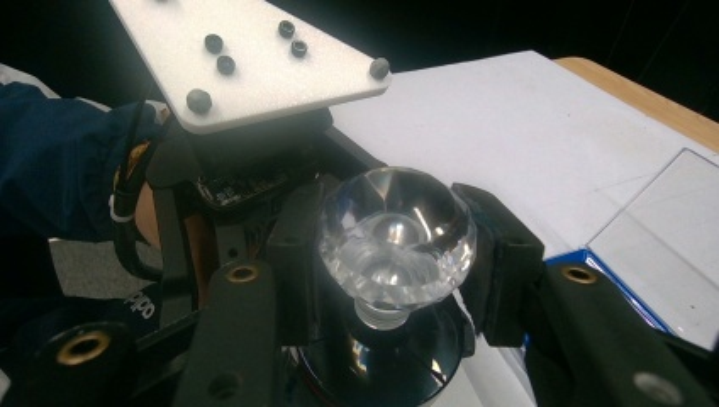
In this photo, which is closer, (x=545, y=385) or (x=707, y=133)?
(x=545, y=385)

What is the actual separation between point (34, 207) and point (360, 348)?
23.4 centimetres

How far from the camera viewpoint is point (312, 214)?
0.088 metres

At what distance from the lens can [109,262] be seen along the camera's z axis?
1095mm

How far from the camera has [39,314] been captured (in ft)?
0.855

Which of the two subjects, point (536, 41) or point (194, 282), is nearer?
point (194, 282)

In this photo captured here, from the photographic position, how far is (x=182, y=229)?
0.417ft

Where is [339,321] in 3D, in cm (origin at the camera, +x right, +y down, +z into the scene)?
(-0.5, 3.0, 9.4)

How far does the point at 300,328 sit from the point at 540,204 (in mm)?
283

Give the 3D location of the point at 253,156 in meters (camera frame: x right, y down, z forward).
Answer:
(-0.036, -0.016, 0.125)

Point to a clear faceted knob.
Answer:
[394,236]

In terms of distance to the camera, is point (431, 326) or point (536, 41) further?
point (536, 41)

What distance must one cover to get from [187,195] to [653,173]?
1.277 feet

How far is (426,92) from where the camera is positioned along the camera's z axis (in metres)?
0.447

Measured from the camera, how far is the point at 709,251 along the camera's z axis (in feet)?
0.883

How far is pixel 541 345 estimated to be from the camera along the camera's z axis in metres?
0.068

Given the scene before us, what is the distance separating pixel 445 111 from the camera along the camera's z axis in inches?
16.40

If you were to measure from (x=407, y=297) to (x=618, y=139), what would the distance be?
40.3 cm
